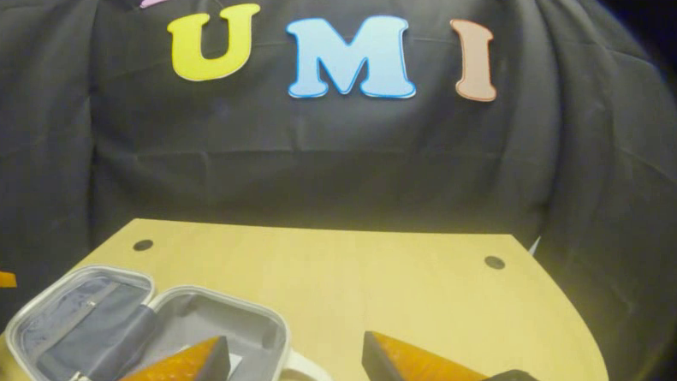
Question: From this vantage point, how far off is the surface at (465, 168)? Report lengths in centimeters. A rough figure will do.
Answer: 73

Question: Which of the surface at (416, 242) or the surface at (288, 178) is the shorter distance from the camera?
Answer: surface at (416, 242)

Question: Determine whether the surface at (266, 131) is located at a distance greater than 50 cm from the camera. True or false?
Answer: true

Question: Please give distance of the surface at (205, 255) from the surface at (288, 178). Report lengths in centimeters. A rough figure will do.
Answer: 34

Question: Say the depth of the surface at (357, 170). Report lengths in centimeters. A rough figure will do.
Answer: 74

Question: I want the one farther from the camera, the surface at (205, 255) or the surface at (352, 171).
Answer: surface at (352, 171)

